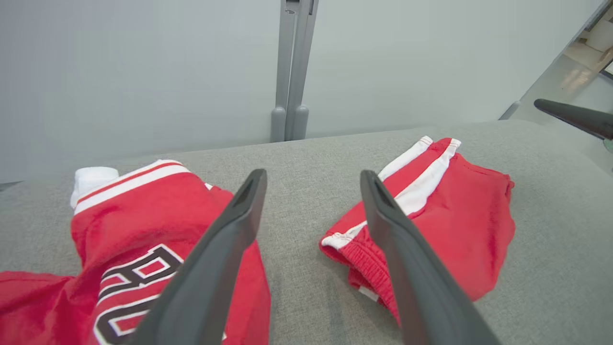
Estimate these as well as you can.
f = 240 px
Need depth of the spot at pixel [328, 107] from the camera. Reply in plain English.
About 0.689 m from the camera.

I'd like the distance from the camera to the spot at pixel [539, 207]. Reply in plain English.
Roughly 0.348 m from the viewpoint.

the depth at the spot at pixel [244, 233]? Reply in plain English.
Looks like 0.079 m.

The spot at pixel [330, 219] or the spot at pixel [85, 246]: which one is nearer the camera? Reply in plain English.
The spot at pixel [85, 246] is the nearer one.

